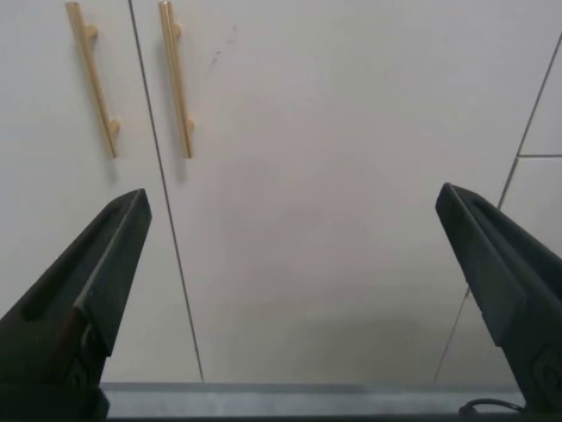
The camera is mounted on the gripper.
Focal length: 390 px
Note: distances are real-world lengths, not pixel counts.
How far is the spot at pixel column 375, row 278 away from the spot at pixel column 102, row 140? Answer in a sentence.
The spot at pixel column 102, row 140 lies at a distance from the spot at pixel column 375, row 278 of about 37.4 cm.

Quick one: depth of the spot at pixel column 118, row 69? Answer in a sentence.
In this image, the depth of the spot at pixel column 118, row 69 is roughly 35.3 cm.

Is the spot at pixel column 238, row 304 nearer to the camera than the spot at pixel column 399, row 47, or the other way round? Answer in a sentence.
Of the two, the spot at pixel column 399, row 47 and the spot at pixel column 238, row 304, the one nearest the camera is the spot at pixel column 399, row 47.

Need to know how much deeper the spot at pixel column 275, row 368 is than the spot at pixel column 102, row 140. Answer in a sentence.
Compared with the spot at pixel column 102, row 140, the spot at pixel column 275, row 368 is farther from the lens by 25.2 cm.

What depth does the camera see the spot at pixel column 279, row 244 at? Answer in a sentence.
From where the picture was taken, the spot at pixel column 279, row 244 is about 48.1 cm away.

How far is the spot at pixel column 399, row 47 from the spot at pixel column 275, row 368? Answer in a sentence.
The distance of the spot at pixel column 399, row 47 from the spot at pixel column 275, row 368 is about 52.0 cm.

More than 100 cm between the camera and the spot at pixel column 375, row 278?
nope

